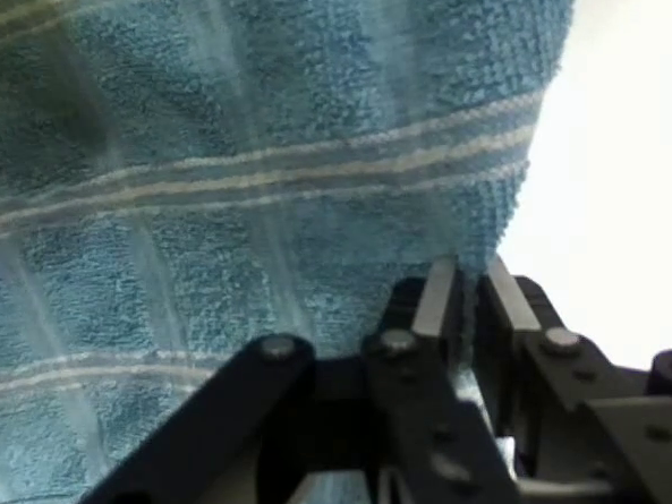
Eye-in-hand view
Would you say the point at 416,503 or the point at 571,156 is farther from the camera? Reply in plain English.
The point at 571,156 is further away.
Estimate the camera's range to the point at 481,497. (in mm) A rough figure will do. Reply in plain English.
It's about 87 mm away.
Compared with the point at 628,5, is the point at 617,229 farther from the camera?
yes
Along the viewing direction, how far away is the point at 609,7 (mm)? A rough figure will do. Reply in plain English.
Estimated at 252 mm.
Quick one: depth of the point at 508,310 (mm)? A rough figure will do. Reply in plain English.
Its depth is about 144 mm.
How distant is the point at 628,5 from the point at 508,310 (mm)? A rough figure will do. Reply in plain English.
They're about 156 mm apart.
